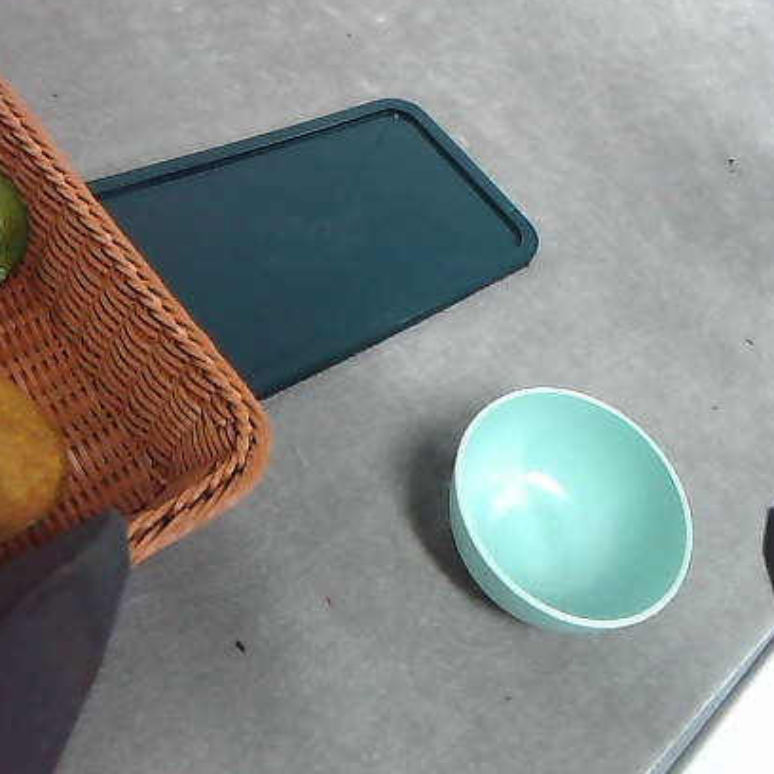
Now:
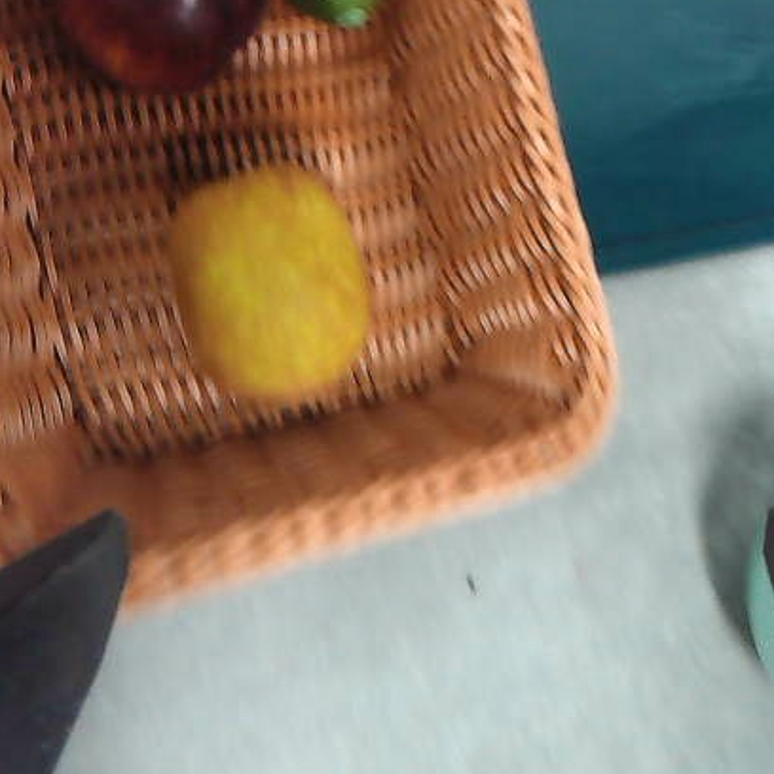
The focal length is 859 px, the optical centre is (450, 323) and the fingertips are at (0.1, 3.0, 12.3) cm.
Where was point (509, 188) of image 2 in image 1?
[144, 335]
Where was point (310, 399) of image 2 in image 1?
[33, 522]
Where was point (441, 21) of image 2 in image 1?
[63, 259]
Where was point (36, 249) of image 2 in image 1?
out of view
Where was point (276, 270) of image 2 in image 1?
out of view
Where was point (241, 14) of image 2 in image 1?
out of view
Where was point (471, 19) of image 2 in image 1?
[81, 247]
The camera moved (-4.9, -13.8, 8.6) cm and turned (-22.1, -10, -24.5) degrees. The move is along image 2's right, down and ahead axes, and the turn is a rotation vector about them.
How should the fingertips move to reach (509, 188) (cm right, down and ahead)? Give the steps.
In image 1: (144, 335)
Lens distortion: small
Corrected for the turn = (144, 335) rotated by (22.1, 10, 24.5) degrees = (377, -102)
Parallax in y = -102 - 188 = -290 px
Pixels from centre = -102 - 323 = -425 px
Depth = (focal length · move down - pixels from centre · move ahead) / parallax = (859 · (-13.8) - (-425) · 8.6) / (-290) = (-11854.2 - (-3655)) / (-290) = -8199.2 / (-290) = 28.3 cm
Right of the camera = (x - centre x) · depth / focal length = (509 - 450) · 28.3 / 859 = 1.9 cm
Down from the camera = (y - centre y) · depth / focal length = (188 - 323) · 28.3 / 859 = -4.4 cm
From the fingertips = (right, down, depth) - fingertips = (1.9, -4.4, 28.3) - (0.1, 3.0, 12.3) = (1.8, -7.4, 16.0) cm
Would closing now pinch that exact spot? no
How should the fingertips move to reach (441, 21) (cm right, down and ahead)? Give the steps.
In image 1: (63, 259)
Lens distortion: small
Corrected for the turn = (63, 259) rotated by (22.1, 10, 24.5) degrees = (327, -223)
Parallax in y = -223 - 21 = -244 px
Pixels from centre = -223 - 323 = -546 px
Depth = (focal length · move down - pixels from centre · move ahead) / parallax = (859 · (-13.8) - (-546) · 8.6) / (-244) = (-11854.2 - (-4695.6)) / (-244) = -7158.6 / (-244) = 29.3 cm
Right of the camera = (x - centre x) · depth / focal length = (441 - 450) · 29.3 / 859 = -0.3 cm
Down from the camera = (y - centre y) · depth / focal length = (21 - 323) · 29.3 / 859 = -10.3 cm
From the fingertips = (right, down, depth) - fingertips = (-0.3, -10.3, 29.3) - (0.1, 3.0, 12.3) = (-0.4, -13.3, 17.0) cm
Would closing now pinch that exact spot? no
